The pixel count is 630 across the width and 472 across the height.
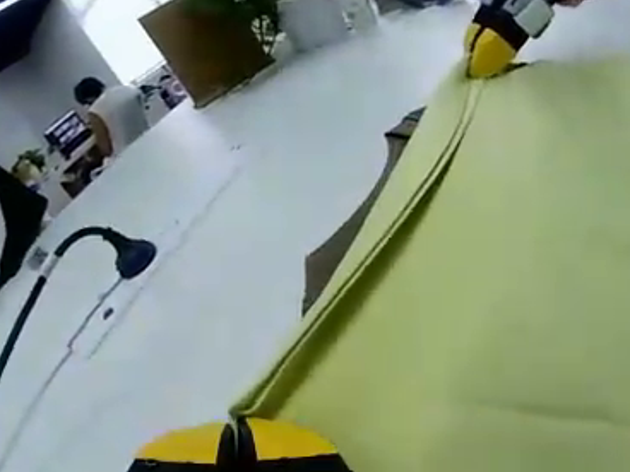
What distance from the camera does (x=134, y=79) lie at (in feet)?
10.802

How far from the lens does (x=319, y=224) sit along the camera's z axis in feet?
0.674

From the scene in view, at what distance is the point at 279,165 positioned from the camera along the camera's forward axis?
0.970ft

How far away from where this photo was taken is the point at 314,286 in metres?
0.165

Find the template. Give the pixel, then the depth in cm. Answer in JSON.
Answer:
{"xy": [326, 264], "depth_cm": 17.4}

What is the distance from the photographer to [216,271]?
21.4 cm

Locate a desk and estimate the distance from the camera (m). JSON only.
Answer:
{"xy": [177, 206], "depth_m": 0.330}

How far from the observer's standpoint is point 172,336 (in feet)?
0.599

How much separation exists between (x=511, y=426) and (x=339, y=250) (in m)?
0.116

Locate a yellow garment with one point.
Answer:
[553, 301]

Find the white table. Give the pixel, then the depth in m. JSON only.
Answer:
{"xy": [245, 195], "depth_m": 0.277}

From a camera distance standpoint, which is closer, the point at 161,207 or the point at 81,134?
the point at 161,207

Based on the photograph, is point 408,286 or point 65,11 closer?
point 408,286

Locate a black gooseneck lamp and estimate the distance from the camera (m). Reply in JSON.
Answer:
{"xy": [129, 257], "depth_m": 0.253}

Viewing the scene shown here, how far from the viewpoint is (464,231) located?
14.4 cm

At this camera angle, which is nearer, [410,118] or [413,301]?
[413,301]

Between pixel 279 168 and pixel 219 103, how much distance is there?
448mm

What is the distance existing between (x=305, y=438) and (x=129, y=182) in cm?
54.1

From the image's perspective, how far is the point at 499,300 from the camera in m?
0.112

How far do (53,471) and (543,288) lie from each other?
0.247 metres

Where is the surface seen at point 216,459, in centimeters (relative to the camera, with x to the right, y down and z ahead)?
(-2.3, 5.8, 7.7)

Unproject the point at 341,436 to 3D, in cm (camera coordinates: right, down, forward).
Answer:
(1.1, 6.2, 10.0)
